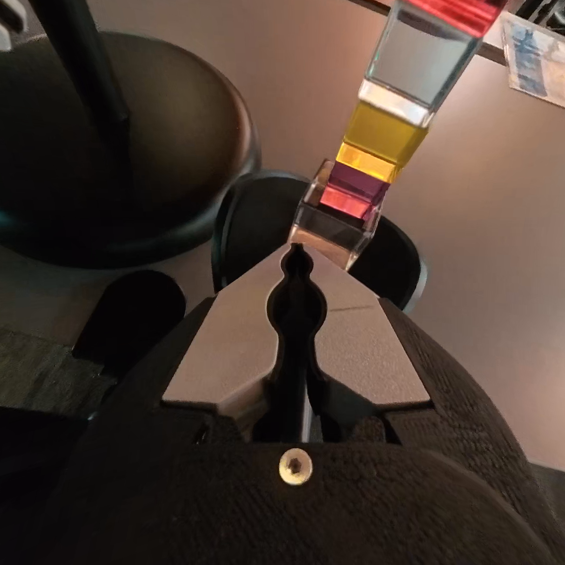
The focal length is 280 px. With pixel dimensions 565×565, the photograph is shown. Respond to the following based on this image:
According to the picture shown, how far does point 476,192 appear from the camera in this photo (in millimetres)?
315

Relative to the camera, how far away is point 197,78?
0.26 m

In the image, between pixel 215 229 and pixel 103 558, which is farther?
pixel 215 229

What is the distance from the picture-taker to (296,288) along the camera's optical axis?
0.14m

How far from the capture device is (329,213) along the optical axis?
123mm

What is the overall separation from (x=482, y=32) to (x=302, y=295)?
11.0cm

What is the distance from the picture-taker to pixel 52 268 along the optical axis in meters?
0.22

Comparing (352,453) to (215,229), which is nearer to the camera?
(352,453)

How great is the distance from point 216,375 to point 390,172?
0.09 m

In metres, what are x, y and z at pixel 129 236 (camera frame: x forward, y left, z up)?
(0.211, 0.110, 0.034)

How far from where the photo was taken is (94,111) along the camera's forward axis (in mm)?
219

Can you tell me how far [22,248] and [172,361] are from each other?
209 millimetres

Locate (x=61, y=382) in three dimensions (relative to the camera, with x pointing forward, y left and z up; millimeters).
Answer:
(921, 671, -301)

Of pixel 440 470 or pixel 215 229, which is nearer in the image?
pixel 440 470

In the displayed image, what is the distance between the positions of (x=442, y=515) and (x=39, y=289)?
0.26 m

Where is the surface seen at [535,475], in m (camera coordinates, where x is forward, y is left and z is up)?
(1.020, -0.938, -0.709)

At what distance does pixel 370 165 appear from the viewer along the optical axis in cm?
10.2

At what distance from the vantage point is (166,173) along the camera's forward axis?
0.740 ft

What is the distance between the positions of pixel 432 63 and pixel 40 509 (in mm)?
382

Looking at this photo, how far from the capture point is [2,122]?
0.22 metres

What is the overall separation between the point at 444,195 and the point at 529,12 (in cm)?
211.8
